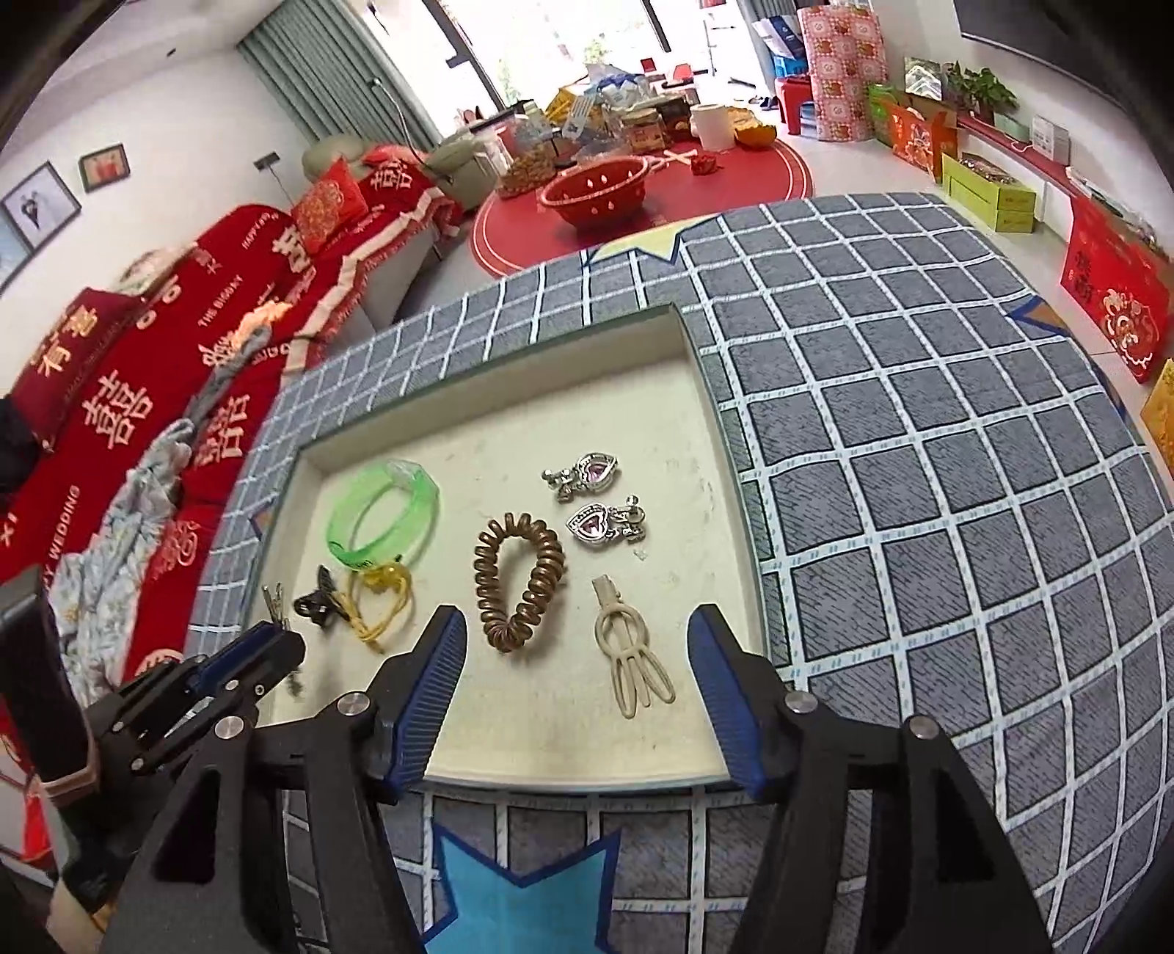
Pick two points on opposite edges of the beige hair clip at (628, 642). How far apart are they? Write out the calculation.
Actual span ≈ 1.9 cm
Edges: (602, 653), (649, 635)
Span in the image = √((649 - 602)² + (653 - 635)²) = 50 px
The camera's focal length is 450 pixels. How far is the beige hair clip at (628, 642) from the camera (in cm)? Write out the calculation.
Distance = focal length · actual span / span in the image = 450 · 1.9 / 50 = 17.1 cm
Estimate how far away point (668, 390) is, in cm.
22.8
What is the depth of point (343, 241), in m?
1.391
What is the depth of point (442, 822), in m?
0.157
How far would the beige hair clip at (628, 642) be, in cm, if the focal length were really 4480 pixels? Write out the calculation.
Distance = focal length · actual span / span in the image = 4480 · 1.9 / 50 = 170.2 cm
